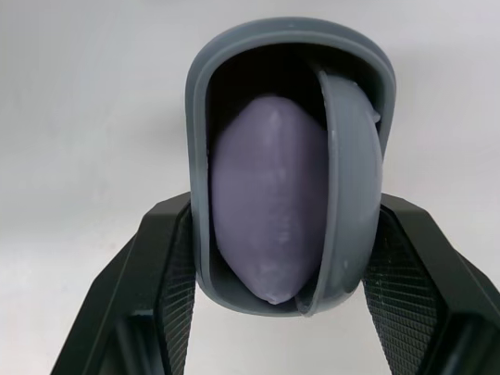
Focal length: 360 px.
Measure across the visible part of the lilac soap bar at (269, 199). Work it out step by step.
Real size ≈ 4.1 cm
Opposite edges: (269, 96), (269, 301)
Apparent size = 301 - 96 = 205 px
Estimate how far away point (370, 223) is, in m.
0.07
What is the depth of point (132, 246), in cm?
6.7
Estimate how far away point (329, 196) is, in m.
0.07
